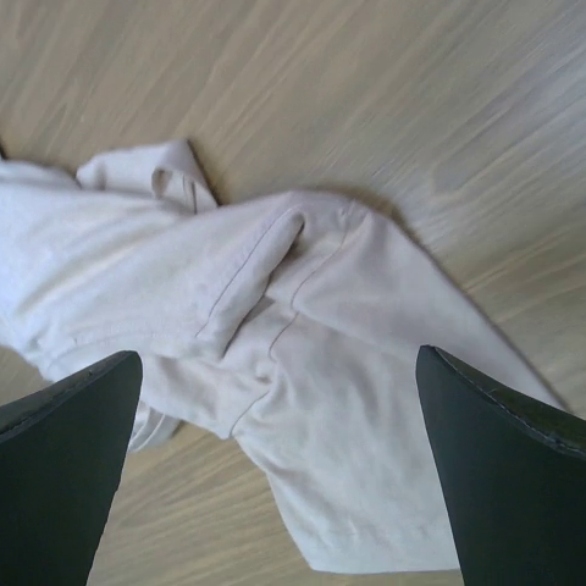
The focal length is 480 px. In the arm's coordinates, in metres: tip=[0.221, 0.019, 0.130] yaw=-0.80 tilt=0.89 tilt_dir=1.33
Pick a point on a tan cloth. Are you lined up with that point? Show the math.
Tan cloth: pixel (276, 314)
Going straight down, the gripper lands at: (402, 307)
Gap right in the image ≈ -0.073 m
Gap up in the image ≈ -0.010 m
Image right, in the arm's axes = (cos(yaw), sin(yaw)) = (cos(-0.80), sin(-0.80)) = (0.697, -0.717)
Image up, in the arm's axes = (-sin(yaw), cos(yaw)) = (0.717, 0.697)
Move = gap right × image right + gap up × image up = -0.073 × (0.697, -0.717) + (-0.010) × (0.717, 0.697) = (-0.058, 0.045) m
Target = tip + move = (0.221, 0.019) + (-0.058, 0.045) = (0.163, 0.064) m
Distance to move = √((-0.058)² + 0.045²) = 0.073 m
Lined up (within 0.02 m)? 0.073 ≥ 0.02, so no
